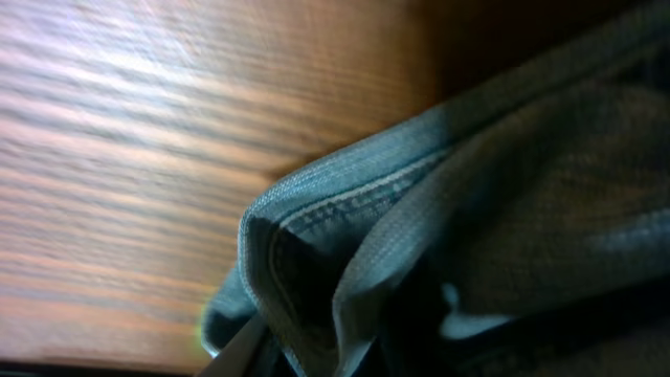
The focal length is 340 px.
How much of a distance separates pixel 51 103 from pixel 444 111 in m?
0.080

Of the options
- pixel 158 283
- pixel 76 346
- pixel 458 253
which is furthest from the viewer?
pixel 76 346

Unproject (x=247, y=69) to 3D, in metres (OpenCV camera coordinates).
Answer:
(-0.017, -0.023, 0.064)

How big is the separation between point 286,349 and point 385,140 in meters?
0.056

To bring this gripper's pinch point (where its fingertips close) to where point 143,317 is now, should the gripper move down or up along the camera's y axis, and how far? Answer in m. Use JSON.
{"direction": "down", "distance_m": 0.025}

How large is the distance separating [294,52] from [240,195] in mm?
43

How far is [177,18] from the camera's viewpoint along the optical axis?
57mm

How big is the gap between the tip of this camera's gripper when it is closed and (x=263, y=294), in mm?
21

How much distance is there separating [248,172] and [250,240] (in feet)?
0.055

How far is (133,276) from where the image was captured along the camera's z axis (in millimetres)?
126

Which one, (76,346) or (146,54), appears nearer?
(146,54)

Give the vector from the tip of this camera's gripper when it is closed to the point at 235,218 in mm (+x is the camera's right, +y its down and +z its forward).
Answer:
(-28, -25, 3)

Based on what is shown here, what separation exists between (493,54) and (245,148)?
2.15 inches

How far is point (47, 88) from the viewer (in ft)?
0.219

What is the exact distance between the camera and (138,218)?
0.098 meters

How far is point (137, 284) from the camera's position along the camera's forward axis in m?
0.130

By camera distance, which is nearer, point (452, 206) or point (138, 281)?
point (452, 206)

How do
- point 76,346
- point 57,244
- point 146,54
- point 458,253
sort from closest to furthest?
1. point 146,54
2. point 458,253
3. point 57,244
4. point 76,346

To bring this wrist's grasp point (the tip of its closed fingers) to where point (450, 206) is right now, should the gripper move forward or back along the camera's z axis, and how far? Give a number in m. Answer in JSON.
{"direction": "back", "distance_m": 0.020}

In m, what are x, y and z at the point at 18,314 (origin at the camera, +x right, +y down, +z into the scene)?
(-0.144, 0.057, 0.153)

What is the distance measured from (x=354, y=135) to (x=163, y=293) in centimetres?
11.0

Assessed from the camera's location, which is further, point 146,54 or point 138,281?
point 138,281

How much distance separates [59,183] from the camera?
88 millimetres

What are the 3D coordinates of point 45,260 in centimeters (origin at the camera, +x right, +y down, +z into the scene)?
(-10.1, 2.4, 11.7)

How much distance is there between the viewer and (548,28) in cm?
5.8

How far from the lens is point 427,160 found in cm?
7.4

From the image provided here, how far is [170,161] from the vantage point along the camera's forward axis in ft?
0.268
